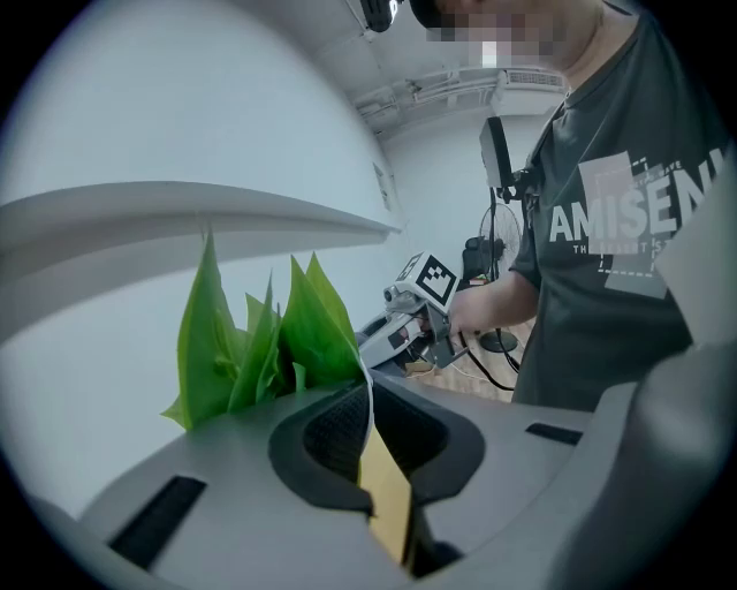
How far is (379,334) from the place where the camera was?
20.0cm

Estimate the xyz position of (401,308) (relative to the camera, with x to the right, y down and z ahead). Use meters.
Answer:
(0.044, 0.019, 0.237)

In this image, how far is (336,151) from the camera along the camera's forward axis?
0.88 m

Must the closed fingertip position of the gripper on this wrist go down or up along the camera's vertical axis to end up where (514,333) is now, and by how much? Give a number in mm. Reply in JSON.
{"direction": "down", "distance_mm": 412}

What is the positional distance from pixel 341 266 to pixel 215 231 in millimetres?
714

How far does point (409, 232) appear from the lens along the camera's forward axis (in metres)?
2.46

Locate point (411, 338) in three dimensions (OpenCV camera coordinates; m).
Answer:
(0.052, 0.055, 0.208)

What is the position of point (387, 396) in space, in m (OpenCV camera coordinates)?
(0.010, 0.059, 0.091)

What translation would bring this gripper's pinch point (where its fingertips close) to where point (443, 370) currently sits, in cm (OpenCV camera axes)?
(72.3, 69.5, 143.5)

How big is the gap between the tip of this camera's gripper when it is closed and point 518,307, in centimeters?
28.0

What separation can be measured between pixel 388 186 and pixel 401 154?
2.211 feet

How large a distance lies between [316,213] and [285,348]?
2.592 ft

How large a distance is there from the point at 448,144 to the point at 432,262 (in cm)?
284.8

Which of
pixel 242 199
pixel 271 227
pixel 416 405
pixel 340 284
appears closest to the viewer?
pixel 416 405

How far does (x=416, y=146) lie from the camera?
2052 millimetres

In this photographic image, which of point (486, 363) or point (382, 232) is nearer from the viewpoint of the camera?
point (486, 363)

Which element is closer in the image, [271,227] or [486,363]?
[271,227]

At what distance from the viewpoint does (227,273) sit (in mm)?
435

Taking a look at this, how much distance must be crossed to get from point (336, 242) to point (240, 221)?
24.06 inches

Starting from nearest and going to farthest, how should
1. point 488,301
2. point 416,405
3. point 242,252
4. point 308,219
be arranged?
point 416,405 < point 488,301 < point 242,252 < point 308,219

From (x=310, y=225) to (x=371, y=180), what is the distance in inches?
40.23

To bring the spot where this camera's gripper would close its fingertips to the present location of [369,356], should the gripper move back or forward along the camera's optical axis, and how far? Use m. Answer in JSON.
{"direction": "forward", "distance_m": 0.083}

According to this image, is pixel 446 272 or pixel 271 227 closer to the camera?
pixel 446 272

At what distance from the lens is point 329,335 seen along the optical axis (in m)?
0.10

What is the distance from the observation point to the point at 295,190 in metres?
0.53

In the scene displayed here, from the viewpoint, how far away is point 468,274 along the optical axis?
87.44 inches

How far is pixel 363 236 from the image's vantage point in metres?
1.45
